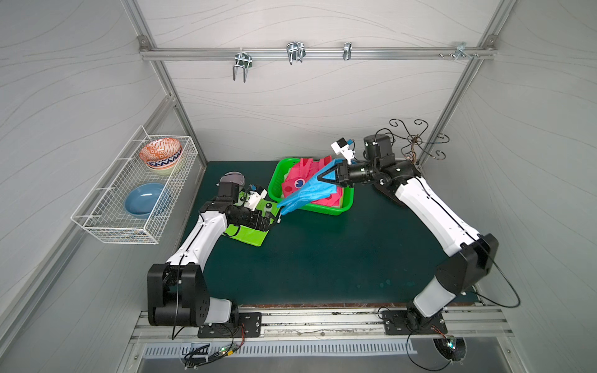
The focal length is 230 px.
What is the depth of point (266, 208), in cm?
102.4
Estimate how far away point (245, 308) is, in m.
0.793
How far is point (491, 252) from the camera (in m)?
0.443
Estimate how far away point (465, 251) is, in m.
0.434
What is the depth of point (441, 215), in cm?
49.0
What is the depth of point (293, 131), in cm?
112.2
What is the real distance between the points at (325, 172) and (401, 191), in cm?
23.4
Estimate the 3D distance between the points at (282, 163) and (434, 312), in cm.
80.6
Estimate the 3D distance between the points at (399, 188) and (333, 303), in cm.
49.8
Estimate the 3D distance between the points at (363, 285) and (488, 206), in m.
0.479
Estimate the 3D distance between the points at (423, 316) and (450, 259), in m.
0.291
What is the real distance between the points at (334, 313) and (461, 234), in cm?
52.5
